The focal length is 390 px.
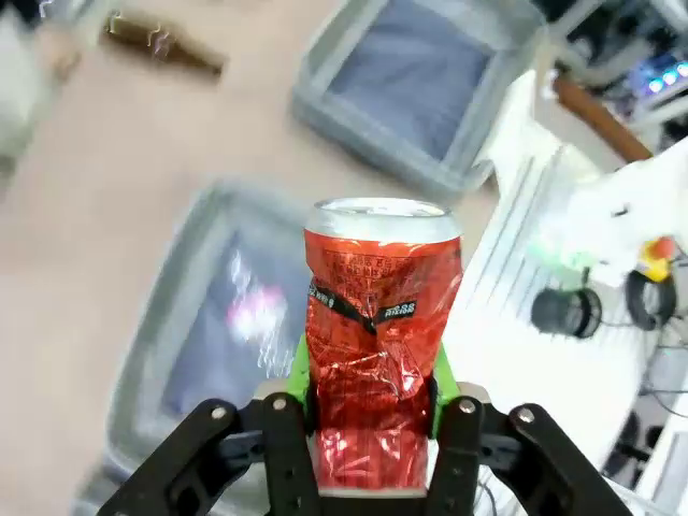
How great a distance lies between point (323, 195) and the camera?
0.44m

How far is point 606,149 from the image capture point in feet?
4.96

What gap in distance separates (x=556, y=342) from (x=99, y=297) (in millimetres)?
712

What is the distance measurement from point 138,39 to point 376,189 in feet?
1.24

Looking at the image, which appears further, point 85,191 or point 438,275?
point 85,191

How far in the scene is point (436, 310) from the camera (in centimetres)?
11.6

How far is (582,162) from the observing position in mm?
631

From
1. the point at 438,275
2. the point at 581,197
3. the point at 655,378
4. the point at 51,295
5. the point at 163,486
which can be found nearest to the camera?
the point at 163,486

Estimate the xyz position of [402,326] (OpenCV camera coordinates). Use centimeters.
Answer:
(1.7, 1.8, 11.3)

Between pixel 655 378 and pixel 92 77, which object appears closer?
pixel 92 77

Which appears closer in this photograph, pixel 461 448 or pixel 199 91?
pixel 461 448

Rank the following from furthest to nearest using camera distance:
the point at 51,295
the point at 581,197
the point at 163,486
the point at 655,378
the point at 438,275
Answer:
the point at 655,378
the point at 581,197
the point at 51,295
the point at 438,275
the point at 163,486

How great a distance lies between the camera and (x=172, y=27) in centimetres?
42.3

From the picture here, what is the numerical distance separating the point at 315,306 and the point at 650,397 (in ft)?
2.98

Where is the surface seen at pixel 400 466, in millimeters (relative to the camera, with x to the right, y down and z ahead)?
(19, 68, 118)

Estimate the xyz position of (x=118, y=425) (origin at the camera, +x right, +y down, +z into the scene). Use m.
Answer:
(-0.226, 0.162, 0.323)

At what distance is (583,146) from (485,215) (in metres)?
1.47

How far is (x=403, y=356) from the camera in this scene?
116 mm

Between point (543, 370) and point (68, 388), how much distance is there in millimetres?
735

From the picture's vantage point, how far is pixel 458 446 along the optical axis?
3.53 inches

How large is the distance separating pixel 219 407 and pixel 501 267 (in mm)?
581

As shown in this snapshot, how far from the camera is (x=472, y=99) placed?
0.46m

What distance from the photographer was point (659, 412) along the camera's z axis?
63.3cm
